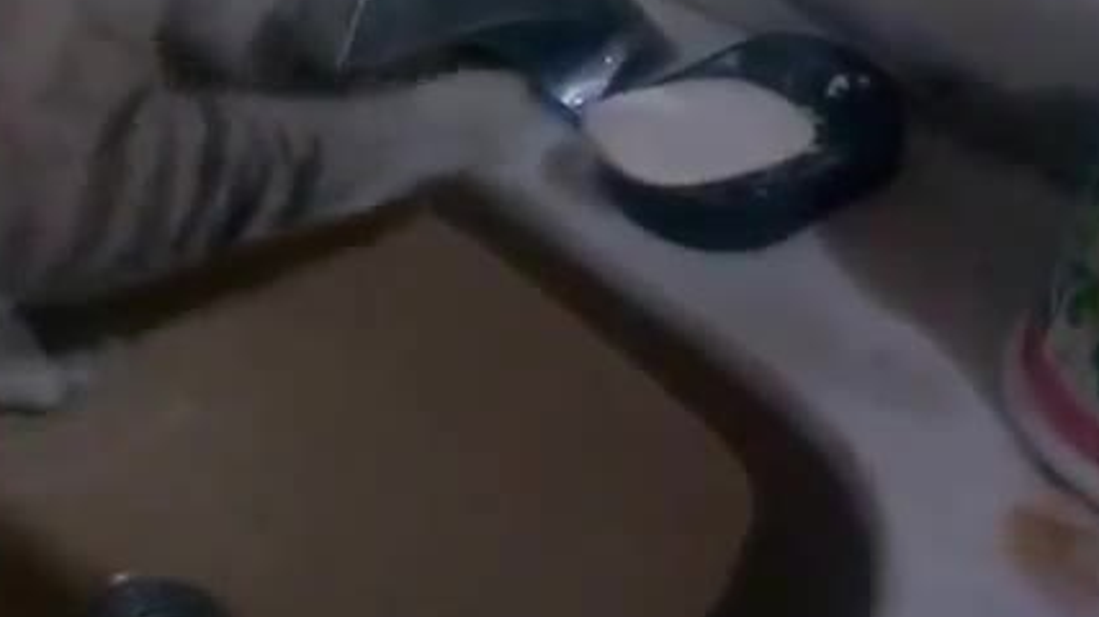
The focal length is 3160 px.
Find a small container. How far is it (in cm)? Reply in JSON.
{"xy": [799, 178], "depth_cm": 114.4}
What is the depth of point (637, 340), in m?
1.173
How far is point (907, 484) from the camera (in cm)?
106.6
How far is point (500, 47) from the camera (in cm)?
121.4
